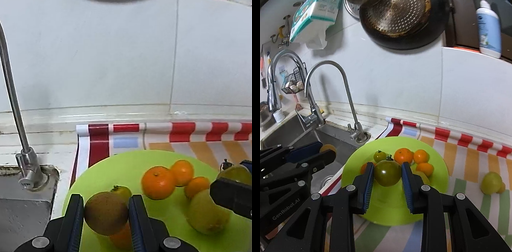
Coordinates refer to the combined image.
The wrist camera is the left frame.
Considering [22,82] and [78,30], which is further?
[22,82]

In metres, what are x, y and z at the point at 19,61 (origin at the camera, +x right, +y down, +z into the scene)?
(-0.160, -0.102, 0.303)

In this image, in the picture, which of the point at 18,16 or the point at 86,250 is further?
the point at 18,16

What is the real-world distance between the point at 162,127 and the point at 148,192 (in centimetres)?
13.4

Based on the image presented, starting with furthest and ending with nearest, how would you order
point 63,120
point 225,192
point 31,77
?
point 63,120 → point 31,77 → point 225,192

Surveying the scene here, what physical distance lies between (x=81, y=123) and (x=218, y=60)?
0.803 ft

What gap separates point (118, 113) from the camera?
0.365 meters

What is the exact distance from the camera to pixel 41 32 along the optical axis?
0.285 metres

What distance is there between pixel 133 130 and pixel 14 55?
221mm

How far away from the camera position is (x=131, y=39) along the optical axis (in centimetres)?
30.5

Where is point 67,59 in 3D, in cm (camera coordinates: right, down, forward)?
(-8.5, -10.0, 31.1)

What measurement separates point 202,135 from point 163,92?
0.106 m

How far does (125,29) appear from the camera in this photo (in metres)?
0.297

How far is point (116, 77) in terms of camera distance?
335 mm

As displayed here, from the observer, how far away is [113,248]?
0.195 m

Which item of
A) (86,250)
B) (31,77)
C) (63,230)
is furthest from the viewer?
(31,77)

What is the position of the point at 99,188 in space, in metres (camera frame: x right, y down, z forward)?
(-0.031, 0.075, 0.262)

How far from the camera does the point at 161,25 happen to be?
11.71 inches

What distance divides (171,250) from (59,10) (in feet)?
1.010

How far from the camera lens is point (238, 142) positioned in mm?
379

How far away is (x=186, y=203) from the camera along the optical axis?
0.838ft

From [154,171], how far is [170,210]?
5.1cm

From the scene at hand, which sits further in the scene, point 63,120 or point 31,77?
point 63,120
